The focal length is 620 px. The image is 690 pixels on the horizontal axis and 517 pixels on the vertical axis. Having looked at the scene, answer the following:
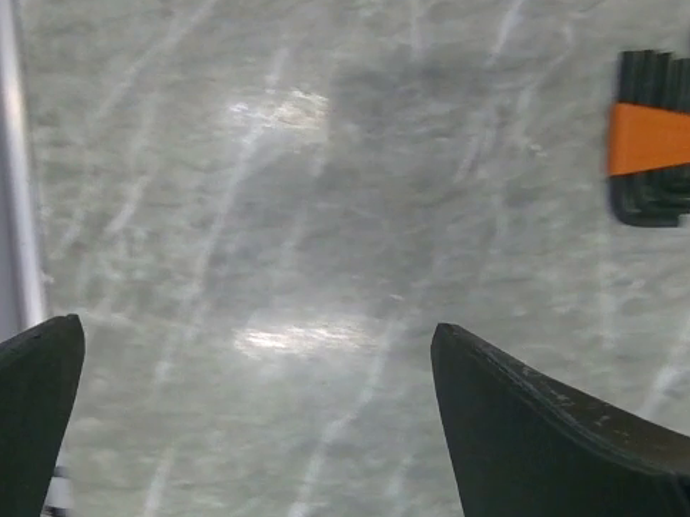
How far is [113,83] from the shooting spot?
0.291 metres

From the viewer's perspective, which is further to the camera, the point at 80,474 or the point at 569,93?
the point at 80,474

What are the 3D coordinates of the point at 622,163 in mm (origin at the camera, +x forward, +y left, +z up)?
(289, -123, 43)

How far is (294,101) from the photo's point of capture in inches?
11.52

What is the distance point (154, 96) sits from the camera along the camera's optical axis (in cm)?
29.3

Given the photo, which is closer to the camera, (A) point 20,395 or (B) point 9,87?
(A) point 20,395

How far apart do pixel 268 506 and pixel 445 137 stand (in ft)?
0.727

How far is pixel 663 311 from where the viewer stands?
0.314m

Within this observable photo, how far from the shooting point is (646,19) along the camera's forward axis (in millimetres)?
284

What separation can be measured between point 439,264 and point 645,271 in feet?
0.318

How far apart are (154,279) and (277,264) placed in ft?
0.215

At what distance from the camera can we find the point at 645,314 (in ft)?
1.033

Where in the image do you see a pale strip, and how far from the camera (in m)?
(13, 130), 0.298 m

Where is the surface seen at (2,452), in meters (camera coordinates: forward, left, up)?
(0.102, 0.060, -0.034)

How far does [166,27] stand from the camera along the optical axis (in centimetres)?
28.5

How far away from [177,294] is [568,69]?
0.710 ft

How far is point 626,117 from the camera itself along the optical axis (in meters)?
0.285

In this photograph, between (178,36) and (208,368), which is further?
(208,368)
